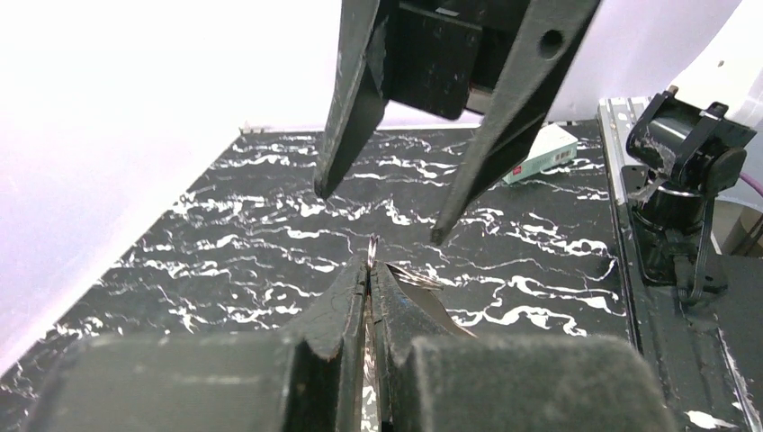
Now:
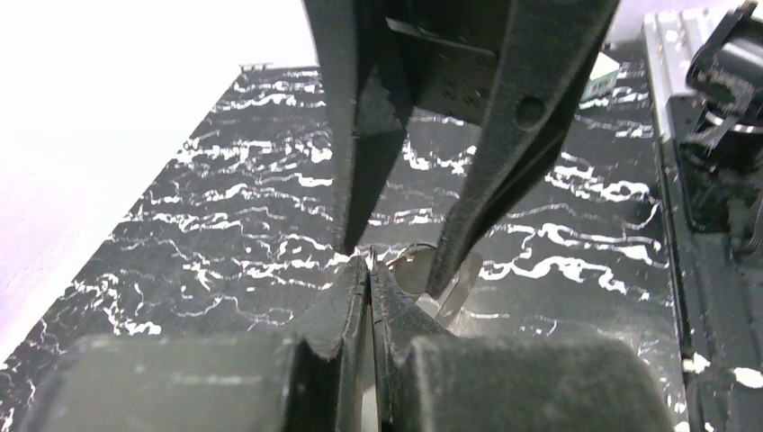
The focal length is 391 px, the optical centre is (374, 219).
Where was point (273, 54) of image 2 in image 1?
[275, 117]
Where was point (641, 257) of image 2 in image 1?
[601, 307]
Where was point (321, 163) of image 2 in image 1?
[310, 217]
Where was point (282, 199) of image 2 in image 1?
[271, 249]
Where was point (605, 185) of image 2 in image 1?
[568, 242]
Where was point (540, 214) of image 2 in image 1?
[510, 267]
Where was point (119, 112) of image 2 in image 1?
[123, 165]
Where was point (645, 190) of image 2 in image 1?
[603, 247]
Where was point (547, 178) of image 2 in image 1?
[516, 233]
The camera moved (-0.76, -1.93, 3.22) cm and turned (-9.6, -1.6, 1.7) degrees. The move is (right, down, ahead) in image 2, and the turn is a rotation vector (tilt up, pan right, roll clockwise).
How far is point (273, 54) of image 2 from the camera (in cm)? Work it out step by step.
In image 1: (275, 117)
Lens distortion: small
Without the rotation = (275, 117) rotated by (9.6, 1.6, -1.7) degrees = (277, 47)
Shift in y = 47 - 54 = -7 px, too small to triangulate
Estimated depth: about 81.1 cm
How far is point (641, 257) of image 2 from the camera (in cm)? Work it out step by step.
In image 1: (601, 307)
Lens distortion: small
Without the rotation = (601, 307) rotated by (9.6, 1.6, -1.7) degrees = (612, 234)
Shift in x = 612 - 641 = -29 px
Pixels from centre = 612 - 374 = 238 px
Depth = (focal length * move right - pixels from centre * move ahead) / shift = (391 * (-0.76) - 238 * 3.22) / (-29) = (-297.16 - 766.36) / (-29) = -1063.52 / (-29) = 36.7 cm
